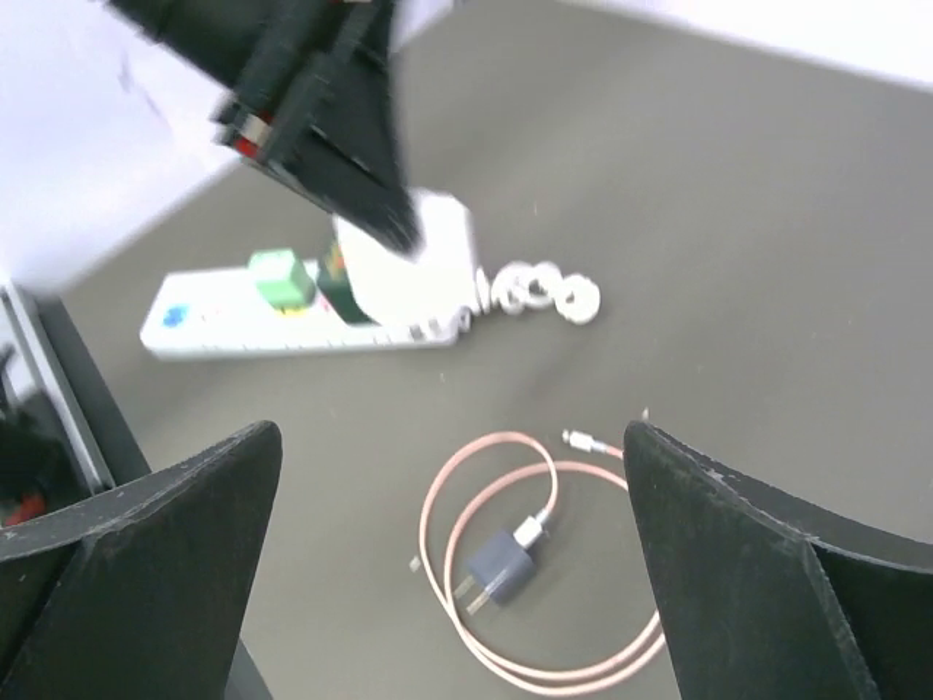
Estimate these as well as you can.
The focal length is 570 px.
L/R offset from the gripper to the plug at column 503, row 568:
Right by 2.6 cm.
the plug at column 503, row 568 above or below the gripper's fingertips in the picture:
Below.
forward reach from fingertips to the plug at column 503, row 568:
3.9 cm.
